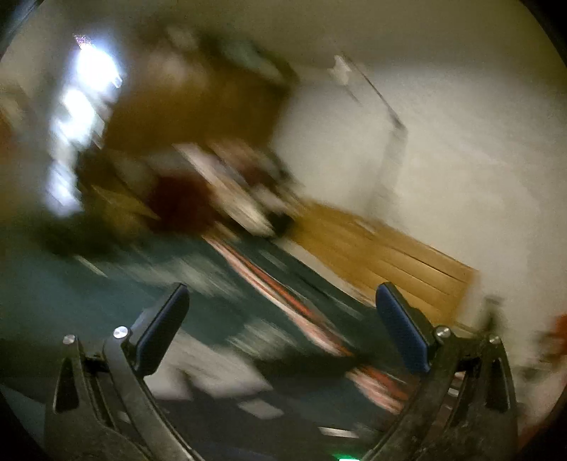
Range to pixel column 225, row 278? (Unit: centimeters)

Depth: 103.7 cm.

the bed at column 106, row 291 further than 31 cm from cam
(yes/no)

yes

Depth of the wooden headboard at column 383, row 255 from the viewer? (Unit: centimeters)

Maybe 122.2 cm.

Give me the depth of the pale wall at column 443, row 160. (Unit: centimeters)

Roughly 98.5 cm.

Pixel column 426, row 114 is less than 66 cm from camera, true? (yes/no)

no

